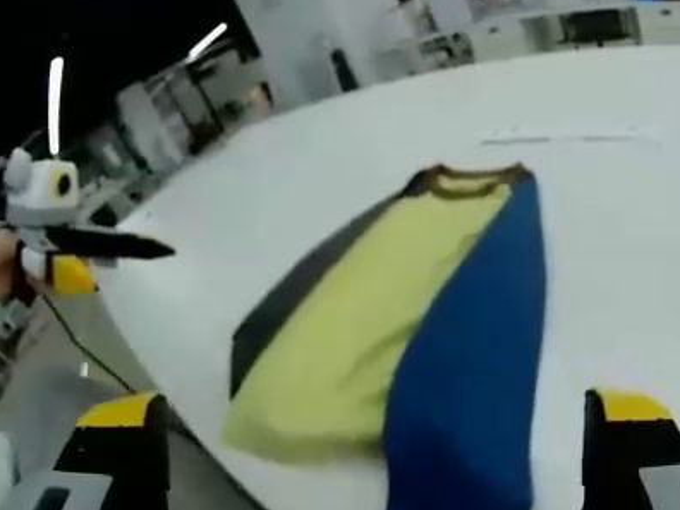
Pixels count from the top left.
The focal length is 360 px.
Question: I'm wondering how far pixel <275, 425> is from the blue panel at <467, 359>.
A) 298 millimeters B) 555 millimeters C) 160 millimeters D) 1032 millimeters
Answer: C

Question: I'm wondering how far pixel <478, 126> is from pixel <526, 390>.
A) 530 millimeters B) 271 millimeters
Answer: A

Question: I'm wondering how far pixel <514, 230> is from pixel <304, 0>.
A) 6640 millimeters B) 3064 millimeters
Answer: B

Question: I'm wondering how far pixel <421, 455> is from pixel <189, 153>.
A) 13823 millimeters B) 6825 millimeters C) 27997 millimeters D) 3370 millimeters
Answer: B

Question: Give the depth of the blue panel at <467, 359> relative to the camera.
A) 67 millimeters B) 128 millimeters C) 243 millimeters
Answer: C

